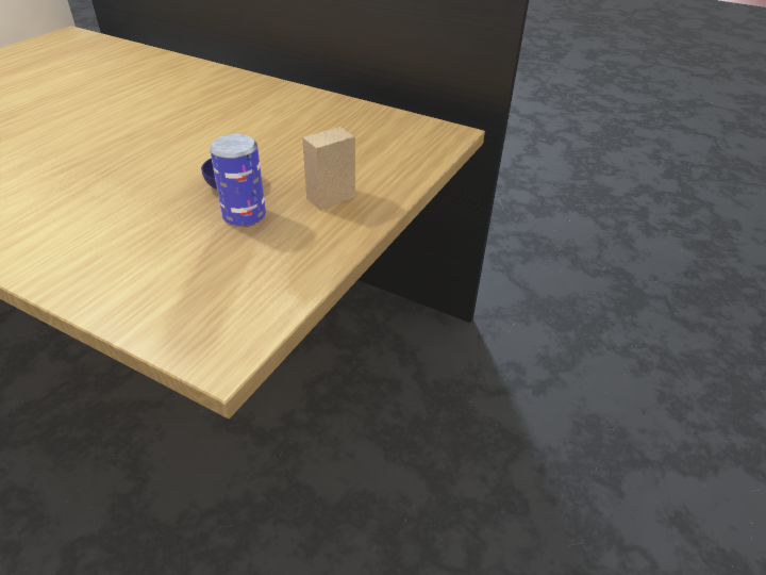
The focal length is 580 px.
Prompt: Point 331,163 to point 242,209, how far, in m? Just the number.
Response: 0.150

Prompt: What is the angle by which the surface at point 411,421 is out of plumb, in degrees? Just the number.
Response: 90

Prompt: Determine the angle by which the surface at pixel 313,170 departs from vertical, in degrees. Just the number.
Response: 0

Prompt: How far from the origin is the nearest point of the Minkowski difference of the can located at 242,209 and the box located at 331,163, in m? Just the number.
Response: 0.072

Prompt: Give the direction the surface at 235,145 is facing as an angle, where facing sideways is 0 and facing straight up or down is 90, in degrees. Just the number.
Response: 90

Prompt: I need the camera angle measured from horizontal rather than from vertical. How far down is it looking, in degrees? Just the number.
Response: 41

